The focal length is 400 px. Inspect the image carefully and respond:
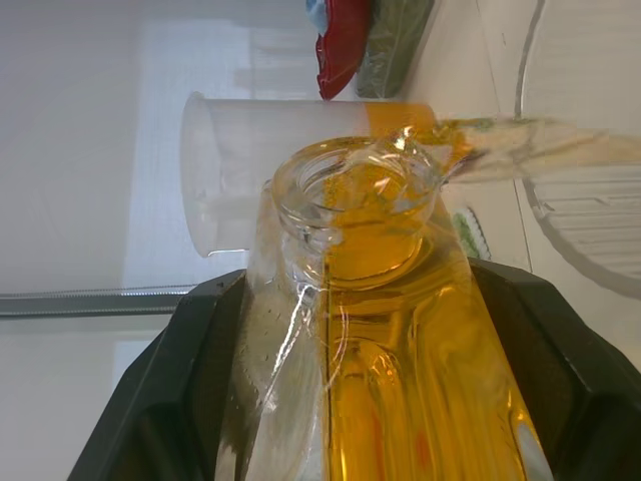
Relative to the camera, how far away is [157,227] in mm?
758

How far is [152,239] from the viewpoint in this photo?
75.5 centimetres

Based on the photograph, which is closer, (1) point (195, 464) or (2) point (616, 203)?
(1) point (195, 464)

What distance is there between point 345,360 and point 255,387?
1.7cm

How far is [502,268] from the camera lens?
0.083 meters

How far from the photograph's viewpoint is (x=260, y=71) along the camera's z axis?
0.795 m

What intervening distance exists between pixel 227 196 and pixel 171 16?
61.5 cm

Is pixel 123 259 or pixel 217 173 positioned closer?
pixel 217 173

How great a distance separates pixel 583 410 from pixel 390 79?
489 millimetres

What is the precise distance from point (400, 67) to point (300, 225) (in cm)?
44.7

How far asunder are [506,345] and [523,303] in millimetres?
10

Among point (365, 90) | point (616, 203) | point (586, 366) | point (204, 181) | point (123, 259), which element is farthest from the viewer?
point (123, 259)

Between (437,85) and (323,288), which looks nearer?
(323,288)

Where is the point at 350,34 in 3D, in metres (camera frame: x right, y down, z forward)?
(0.032, -0.213, 0.407)

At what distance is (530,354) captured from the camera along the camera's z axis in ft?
0.227

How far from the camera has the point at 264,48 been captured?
0.801 m

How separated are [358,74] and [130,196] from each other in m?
0.507

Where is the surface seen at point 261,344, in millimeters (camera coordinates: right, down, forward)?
(-11, 20, 76)

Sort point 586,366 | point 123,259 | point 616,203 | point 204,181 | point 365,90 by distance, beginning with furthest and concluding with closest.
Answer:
point 123,259 > point 365,90 > point 204,181 > point 616,203 > point 586,366

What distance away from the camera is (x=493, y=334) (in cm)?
7.5

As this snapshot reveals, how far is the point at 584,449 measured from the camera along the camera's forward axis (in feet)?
0.205

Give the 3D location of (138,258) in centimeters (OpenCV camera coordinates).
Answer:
(-34.7, 3.5, 75.2)

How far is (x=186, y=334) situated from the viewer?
67mm
